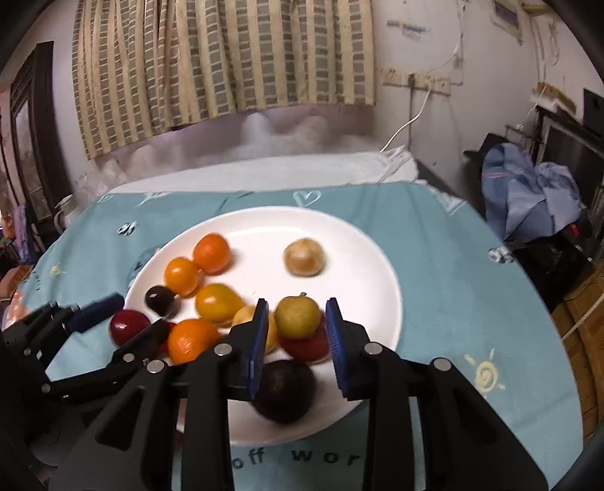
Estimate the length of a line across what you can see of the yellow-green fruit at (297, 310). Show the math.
Physical size ≈ 2.5 cm
Endpoints: (295, 296), (301, 338)
Apparent size = sqrt((301 - 295)^2 + (338 - 296)^2) = 42 px
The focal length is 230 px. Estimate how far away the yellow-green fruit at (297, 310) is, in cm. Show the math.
Distance from the camera = focal length * physical size / apparent size = 230 * 2.5 / 42 = 13.7 cm
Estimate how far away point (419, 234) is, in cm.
24.1
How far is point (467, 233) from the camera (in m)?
0.256
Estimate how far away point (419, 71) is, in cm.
67.5
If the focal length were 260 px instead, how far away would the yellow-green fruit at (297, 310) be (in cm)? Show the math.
Distance from the camera = focal length * physical size / apparent size = 260 * 2.5 / 42 = 15.5 cm
